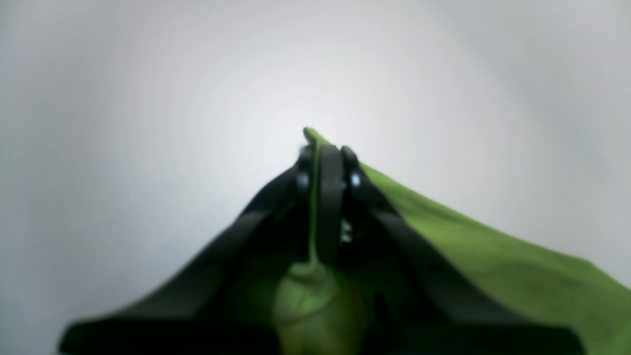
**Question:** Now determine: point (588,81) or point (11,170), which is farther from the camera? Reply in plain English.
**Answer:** point (588,81)

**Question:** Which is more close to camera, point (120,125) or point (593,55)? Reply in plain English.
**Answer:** Point (120,125) is nearer.

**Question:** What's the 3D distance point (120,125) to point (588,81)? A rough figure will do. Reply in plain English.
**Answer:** About 283 millimeters apart.

